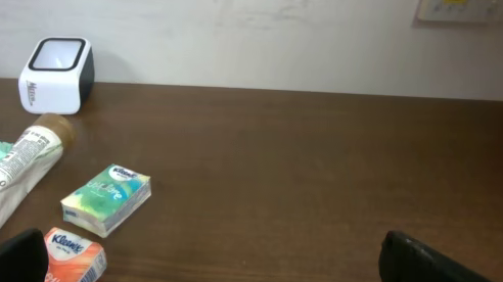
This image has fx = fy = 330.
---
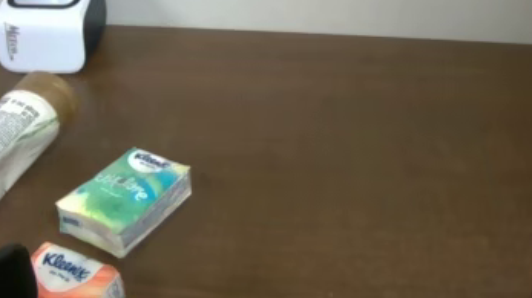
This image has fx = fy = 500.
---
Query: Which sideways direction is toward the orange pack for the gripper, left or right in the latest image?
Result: left
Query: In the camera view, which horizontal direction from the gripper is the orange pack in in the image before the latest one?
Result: left
